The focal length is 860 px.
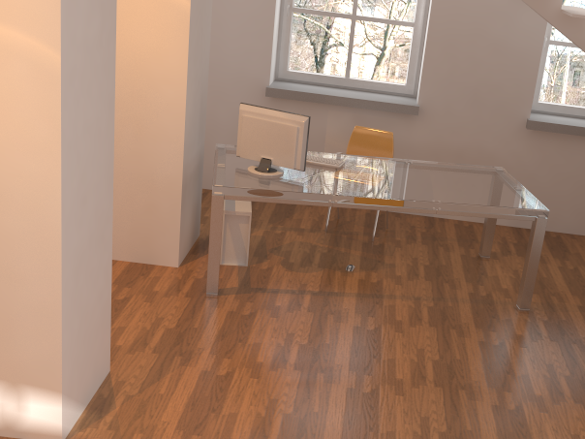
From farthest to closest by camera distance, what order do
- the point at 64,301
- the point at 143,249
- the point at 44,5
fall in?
the point at 143,249 → the point at 64,301 → the point at 44,5

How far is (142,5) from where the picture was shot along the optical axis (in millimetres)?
5576

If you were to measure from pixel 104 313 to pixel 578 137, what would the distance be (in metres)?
4.72

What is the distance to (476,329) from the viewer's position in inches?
217

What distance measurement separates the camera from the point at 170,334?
512 centimetres

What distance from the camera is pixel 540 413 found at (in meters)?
4.57

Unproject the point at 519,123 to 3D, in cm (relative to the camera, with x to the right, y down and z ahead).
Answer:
(199, -84, 742)

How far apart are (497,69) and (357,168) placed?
1920 millimetres

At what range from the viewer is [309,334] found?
5.26m

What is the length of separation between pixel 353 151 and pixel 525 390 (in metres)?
2.98

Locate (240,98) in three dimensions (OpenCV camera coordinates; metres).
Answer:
(-0.45, -1.06, 7.64)

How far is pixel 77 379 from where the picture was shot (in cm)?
413

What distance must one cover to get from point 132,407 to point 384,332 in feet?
5.68

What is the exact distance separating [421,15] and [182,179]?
294 centimetres

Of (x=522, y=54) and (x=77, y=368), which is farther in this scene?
(x=522, y=54)

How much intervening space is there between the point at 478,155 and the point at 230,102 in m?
2.24

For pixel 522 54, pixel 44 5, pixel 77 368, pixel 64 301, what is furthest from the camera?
pixel 522 54

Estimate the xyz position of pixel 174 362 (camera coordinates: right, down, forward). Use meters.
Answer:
(-0.65, 0.79, 4.80)

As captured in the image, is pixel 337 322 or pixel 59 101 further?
pixel 337 322

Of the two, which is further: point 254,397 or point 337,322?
point 337,322

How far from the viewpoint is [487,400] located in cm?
466

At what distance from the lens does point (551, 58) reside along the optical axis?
924 centimetres

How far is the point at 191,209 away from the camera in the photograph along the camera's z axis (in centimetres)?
633
